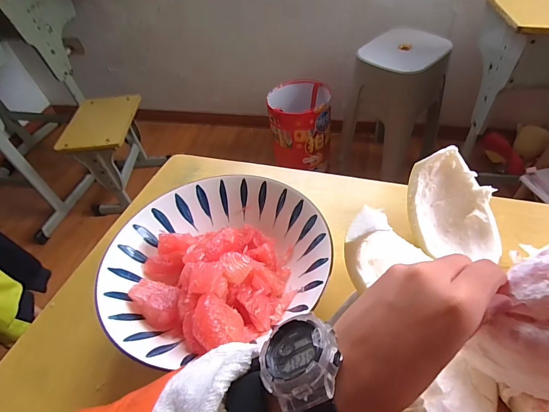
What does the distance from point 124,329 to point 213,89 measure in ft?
5.40

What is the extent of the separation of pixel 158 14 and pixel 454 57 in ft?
4.18

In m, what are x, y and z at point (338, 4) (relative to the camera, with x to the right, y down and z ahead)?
(0.258, -0.805, 1.303)

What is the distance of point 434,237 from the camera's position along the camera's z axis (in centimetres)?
34.5

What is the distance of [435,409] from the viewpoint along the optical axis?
211mm

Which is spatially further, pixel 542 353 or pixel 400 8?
pixel 400 8

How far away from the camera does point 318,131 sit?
4.288 feet

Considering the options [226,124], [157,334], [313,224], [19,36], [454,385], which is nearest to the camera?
[454,385]

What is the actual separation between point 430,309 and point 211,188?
0.28 metres

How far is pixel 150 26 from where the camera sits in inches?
60.49

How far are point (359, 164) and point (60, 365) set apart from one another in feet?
4.51

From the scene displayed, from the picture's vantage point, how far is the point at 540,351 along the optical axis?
0.17 metres

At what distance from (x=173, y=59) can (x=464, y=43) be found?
1310 millimetres

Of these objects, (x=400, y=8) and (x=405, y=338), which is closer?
(x=405, y=338)

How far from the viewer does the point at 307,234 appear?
0.34m

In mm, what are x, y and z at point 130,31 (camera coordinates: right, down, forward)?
(-635, -778, 1552)

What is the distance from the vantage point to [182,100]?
1.81m

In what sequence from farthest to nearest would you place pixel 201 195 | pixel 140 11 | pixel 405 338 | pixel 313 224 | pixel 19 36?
pixel 140 11
pixel 19 36
pixel 201 195
pixel 313 224
pixel 405 338

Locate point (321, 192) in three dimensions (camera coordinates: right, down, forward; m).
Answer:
(0.064, -0.018, 0.441)

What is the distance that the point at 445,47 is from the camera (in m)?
1.06

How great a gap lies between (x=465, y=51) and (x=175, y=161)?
1.32 m

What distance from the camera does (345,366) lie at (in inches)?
6.61

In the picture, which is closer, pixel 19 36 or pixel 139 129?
pixel 19 36
